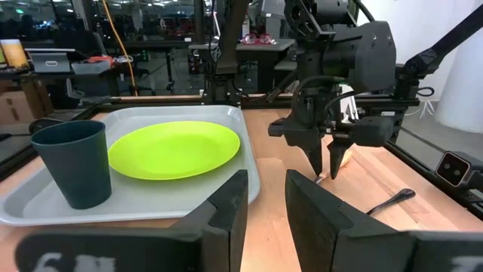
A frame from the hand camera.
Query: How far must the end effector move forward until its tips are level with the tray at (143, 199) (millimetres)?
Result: 205 millimetres
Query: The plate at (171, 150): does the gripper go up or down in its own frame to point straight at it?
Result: down
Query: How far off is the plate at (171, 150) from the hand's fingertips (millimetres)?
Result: 406 millimetres
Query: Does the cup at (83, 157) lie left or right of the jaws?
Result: left
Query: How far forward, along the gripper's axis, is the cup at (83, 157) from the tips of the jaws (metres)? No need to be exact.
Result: 0.18 metres
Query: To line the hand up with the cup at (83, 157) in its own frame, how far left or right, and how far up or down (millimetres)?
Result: 210 millimetres to the left, then 70 millimetres down
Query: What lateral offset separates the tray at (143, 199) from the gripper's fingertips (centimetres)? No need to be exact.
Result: 16 centimetres to the left
